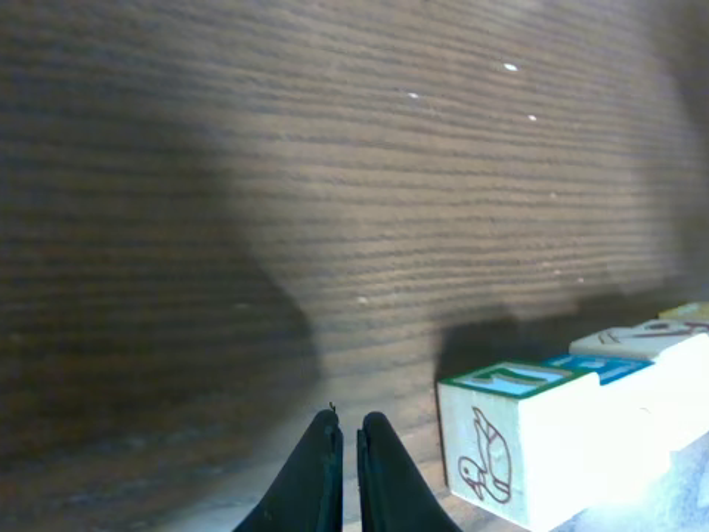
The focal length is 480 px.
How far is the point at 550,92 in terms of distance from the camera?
0.541ft

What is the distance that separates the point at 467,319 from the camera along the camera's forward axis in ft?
0.455

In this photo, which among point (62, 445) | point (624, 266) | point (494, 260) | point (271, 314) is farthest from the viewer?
point (624, 266)

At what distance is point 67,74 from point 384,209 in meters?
0.075

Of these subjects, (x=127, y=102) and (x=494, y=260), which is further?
(x=494, y=260)

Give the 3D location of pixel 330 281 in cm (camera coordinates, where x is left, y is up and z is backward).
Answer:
(0.6, -0.4, -11.6)

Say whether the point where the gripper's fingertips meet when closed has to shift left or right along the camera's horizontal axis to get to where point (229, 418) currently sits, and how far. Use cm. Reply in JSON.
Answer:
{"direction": "left", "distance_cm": 2.5}

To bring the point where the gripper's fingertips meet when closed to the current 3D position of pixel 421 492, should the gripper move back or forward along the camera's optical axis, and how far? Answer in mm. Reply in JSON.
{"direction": "back", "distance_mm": 32}

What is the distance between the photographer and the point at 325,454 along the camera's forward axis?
2.91 inches

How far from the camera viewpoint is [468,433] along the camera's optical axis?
0.124 metres

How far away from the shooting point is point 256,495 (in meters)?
0.103

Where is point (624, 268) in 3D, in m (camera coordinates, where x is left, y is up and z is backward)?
(-0.103, -0.001, -0.183)

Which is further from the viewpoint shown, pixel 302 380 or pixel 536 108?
pixel 536 108

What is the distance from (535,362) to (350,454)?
0.201 ft

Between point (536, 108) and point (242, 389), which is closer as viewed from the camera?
point (242, 389)

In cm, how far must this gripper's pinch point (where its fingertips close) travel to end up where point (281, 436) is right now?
1.9

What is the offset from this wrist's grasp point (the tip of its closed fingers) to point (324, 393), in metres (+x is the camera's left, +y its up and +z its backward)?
(0.005, 0.004, -0.018)

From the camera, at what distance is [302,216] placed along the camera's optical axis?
113 mm

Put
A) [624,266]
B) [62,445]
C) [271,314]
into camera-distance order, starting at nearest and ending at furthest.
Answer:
[62,445] < [271,314] < [624,266]

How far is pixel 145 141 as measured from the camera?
0.311 ft

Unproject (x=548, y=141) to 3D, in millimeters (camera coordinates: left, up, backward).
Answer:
(-66, 42, -163)

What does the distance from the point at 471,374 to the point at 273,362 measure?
5.8 centimetres

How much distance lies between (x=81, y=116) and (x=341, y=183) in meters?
0.057

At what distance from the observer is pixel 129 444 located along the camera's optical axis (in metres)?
0.091

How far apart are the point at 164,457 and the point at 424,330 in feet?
0.230

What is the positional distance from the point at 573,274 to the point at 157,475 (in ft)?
0.466

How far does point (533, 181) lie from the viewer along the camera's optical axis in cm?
15.8
